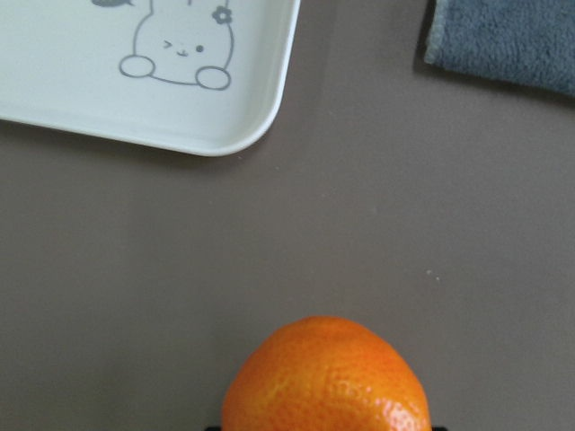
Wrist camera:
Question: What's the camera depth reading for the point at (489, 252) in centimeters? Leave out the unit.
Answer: 19.6

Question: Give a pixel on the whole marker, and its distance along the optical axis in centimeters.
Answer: Not in view

